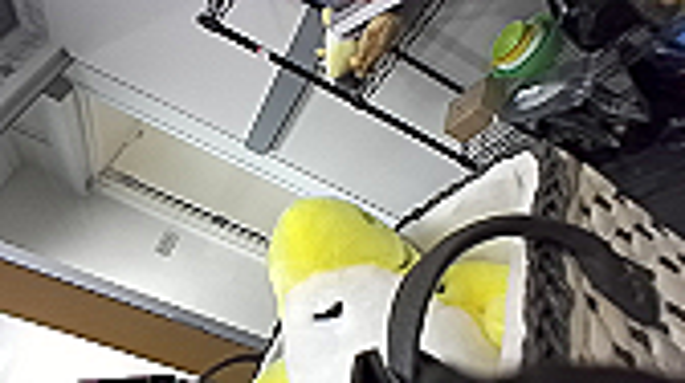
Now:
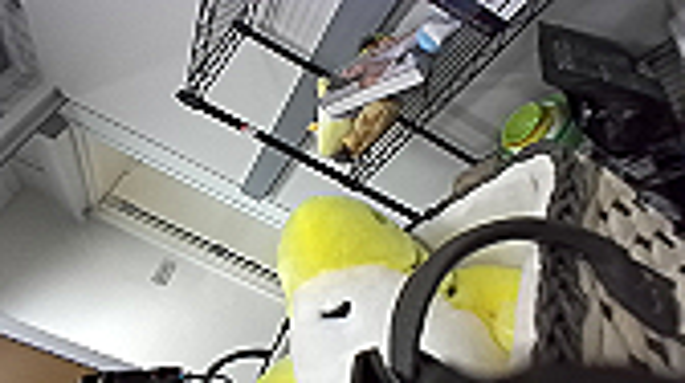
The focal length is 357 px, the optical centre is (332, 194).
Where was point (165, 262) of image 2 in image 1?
[167, 233]
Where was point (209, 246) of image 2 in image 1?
[210, 218]
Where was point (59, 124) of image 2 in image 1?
[63, 87]
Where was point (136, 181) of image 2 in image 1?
[136, 152]
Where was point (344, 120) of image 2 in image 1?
[350, 40]
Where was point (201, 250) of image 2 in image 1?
[202, 222]
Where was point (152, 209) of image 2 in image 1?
[151, 181]
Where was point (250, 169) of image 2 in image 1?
[254, 120]
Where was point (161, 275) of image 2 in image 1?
[164, 244]
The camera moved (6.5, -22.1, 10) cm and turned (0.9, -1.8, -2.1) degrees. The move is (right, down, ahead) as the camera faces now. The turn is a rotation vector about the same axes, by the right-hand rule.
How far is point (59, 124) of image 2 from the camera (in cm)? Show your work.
In image 1: (63, 87)
Lens distortion: small
With the camera's turn undone = (63, 87) rotated by (-0.9, 1.8, 2.1) degrees = (85, 86)
Disparity in y = 86 - 124 = -38 px
Pixels from centre = 86 - 194 = -108 px
Depth = (focal length · move down - pixels from centre · move ahead) / disparity = (357 · (-22.1) - (-108) · 10) / (-38) = (-7889.7 - (-1080)) / (-38) = -6809.7 / (-38) = 179.2 cm
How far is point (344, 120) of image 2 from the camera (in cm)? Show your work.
In image 1: (350, 40)
Lens distortion: small
With the camera's turn undone = (350, 40) rotated by (-0.9, 1.8, 2.1) degrees = (367, 47)
Disparity in y = 47 - 120 = -73 px
Pixels from centre = 47 - 194 = -147 px
Depth = (focal length · move down - pixels from centre · move ahead) / disparity = (357 · (-22.1) - (-147) · 10) / (-73) = (-7889.7 - (-1470)) / (-73) = -6419.7 / (-73) = 87.9 cm
